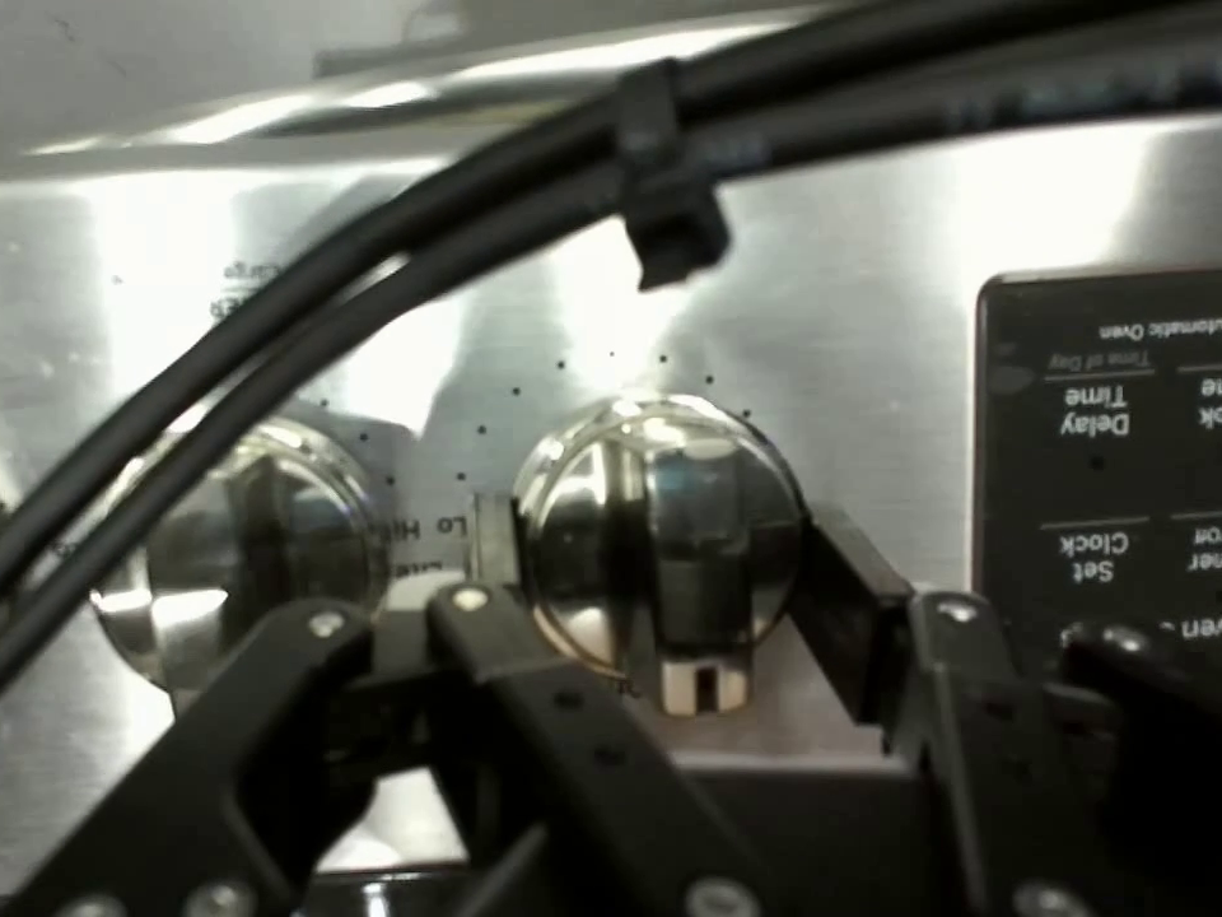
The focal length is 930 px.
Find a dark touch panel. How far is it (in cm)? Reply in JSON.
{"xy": [1116, 446], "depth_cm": 17.5}
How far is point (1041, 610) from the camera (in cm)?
18.0
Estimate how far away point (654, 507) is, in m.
0.143
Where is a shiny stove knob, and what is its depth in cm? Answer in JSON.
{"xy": [658, 534], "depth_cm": 14.2}
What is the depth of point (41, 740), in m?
0.180
